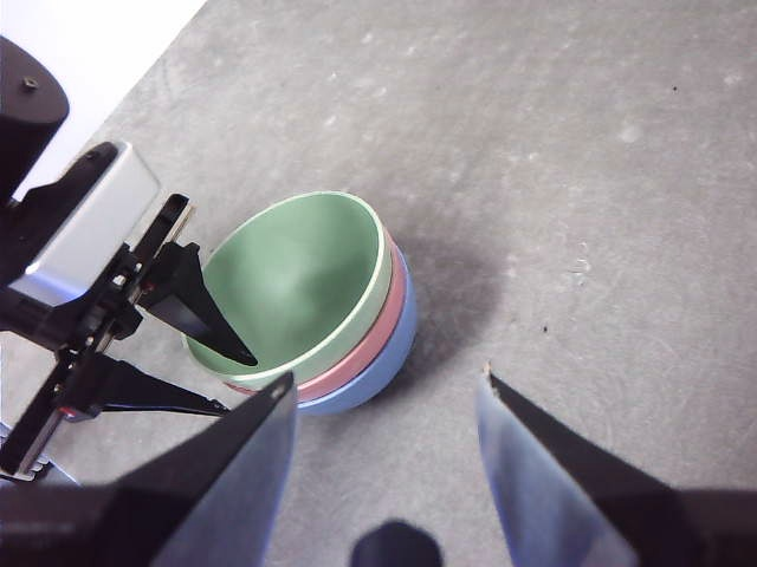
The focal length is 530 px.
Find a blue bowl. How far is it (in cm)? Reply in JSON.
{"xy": [371, 380], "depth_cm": 34.2}
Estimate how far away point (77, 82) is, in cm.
81.7
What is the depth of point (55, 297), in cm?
21.0
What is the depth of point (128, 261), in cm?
27.3
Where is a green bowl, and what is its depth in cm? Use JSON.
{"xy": [298, 278], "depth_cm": 42.4}
